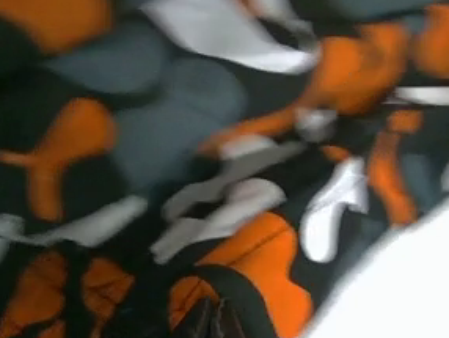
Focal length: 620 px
Operator: How far off is the shorts at pixel (126, 65) from whoever took this picture, in inches? Roughly is fine.
Robot: 6 in
Operator: Of the two, point (269, 98) and point (55, 125), which one is farther back?
Robot: Point (269, 98)
Operator: Please report the distance between the lens and point (60, 79). Use inches. Roughly is fine.
Robot: 6 in
Operator: Estimate depth: point (240, 136). Use inches. Roughly is fine.
Robot: 7 in
Operator: Straight-line distance, the shorts at pixel (126, 65) to point (298, 316), in inches? Roughly is fine.
Robot: 3 in
Operator: Tell me how far into the scene point (298, 316) sits, measured from the camera. Use inches. Roughly is fine.
Robot: 6 in
Operator: Quick one: depth of point (98, 123), in inches? Roughly is fine.
Robot: 6 in
